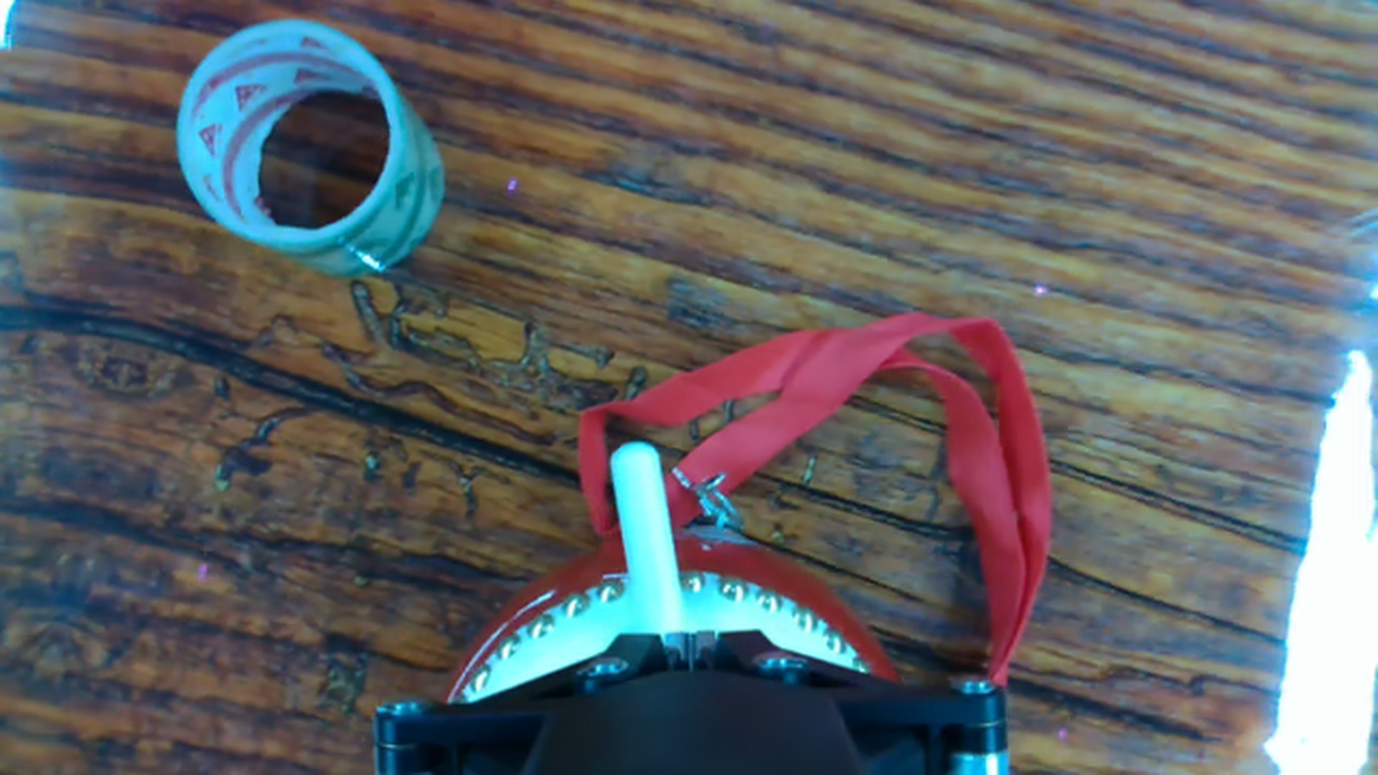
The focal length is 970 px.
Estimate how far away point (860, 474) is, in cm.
43.0
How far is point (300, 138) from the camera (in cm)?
43.5
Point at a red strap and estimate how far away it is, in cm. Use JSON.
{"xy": [810, 367], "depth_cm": 42.1}
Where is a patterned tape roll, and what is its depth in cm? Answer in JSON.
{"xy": [289, 61], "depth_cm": 39.8}
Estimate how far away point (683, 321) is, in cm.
43.3
